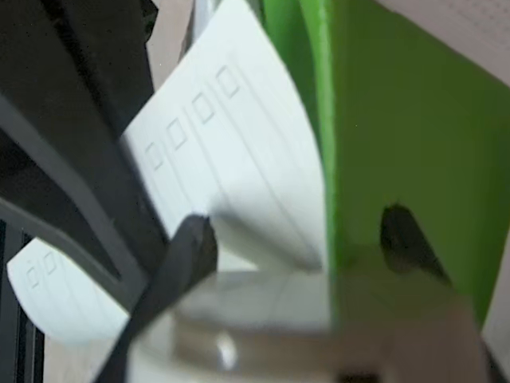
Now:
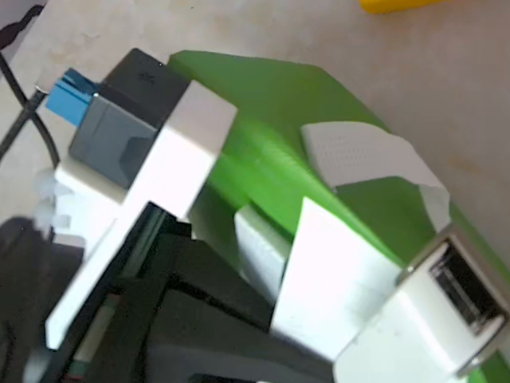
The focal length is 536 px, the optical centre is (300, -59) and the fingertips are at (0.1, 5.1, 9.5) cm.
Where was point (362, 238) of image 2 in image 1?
[309, 111]
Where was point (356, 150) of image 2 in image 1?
out of view
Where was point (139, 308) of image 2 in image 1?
out of view
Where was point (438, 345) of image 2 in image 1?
out of view
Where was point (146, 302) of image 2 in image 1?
out of view
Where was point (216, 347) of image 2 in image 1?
[9, 92]
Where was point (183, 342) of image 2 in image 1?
out of view
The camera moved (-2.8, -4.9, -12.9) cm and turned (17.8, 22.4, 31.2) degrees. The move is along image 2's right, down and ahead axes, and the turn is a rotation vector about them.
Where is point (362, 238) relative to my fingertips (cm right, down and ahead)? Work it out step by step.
Same point in image 1: (309, 111)
Lens distortion: small
Without the rotation = (309, 111) rotated by (-17.8, -22.4, -31.2) degrees = (244, 351)
Disparity in x = 244 - 362 = -118 px
Pixels from centre = 244 - 300 = -56 px
Depth = (focal length * move right - pixels from centre * move ahead) / disparity = (536 * (-2.8) - (-56) * (-12.9)) / (-118) = (-1500.8 - 722.4) / (-118) = -2223.2 / (-118) = 18.8 cm
Right of the camera ≈ 2.2 cm
Down from the camera ≈ 9.7 cm
Offset = (right, down, depth) - fingertips = (2.2, 9.7, 18.8) - (0.1, 5.1, 9.5) = (2.1, 4.6, 9.3) cm
Between the fingers? no
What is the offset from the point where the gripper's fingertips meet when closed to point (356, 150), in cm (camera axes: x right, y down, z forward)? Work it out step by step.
Same point in image 1: out of view, so can't triangulate
Depth by eye ≈ 22.6 cm
Right of the camera ≈ 2.4 cm
Down from the camera ≈ 8.2 cm
Offset = (right, down, depth) - fingertips = (2.4, 8.2, 22.6) - (0.1, 5.1, 9.5) = (2.3, 3.1, 13.1) cm
Between the fingers? no
